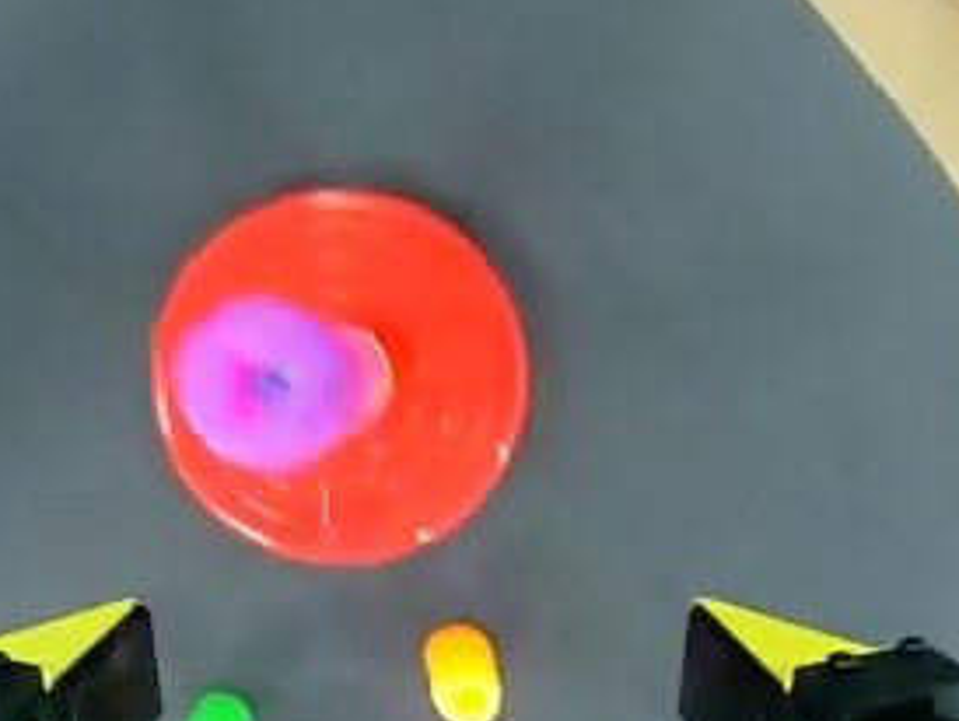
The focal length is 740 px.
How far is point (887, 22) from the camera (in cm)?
112.3
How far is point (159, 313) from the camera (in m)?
0.338
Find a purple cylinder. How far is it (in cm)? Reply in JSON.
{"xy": [271, 379], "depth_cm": 13.4}
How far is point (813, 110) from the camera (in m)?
0.360
